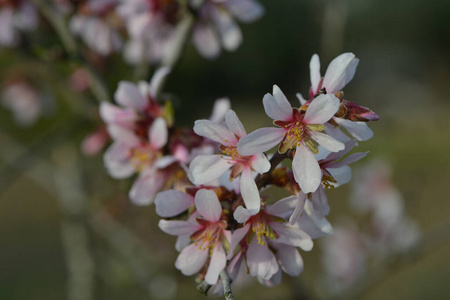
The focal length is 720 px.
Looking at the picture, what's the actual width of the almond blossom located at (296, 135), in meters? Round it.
About 0.04 m, judging by the image.
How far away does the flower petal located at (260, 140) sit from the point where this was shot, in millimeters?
Estimated at 276 mm.
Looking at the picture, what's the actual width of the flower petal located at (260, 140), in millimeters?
I'd say 9 mm.
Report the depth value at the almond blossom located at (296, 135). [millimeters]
About 280 mm from the camera.
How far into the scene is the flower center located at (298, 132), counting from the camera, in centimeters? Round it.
The camera is 28 cm from the flower center located at (298, 132).
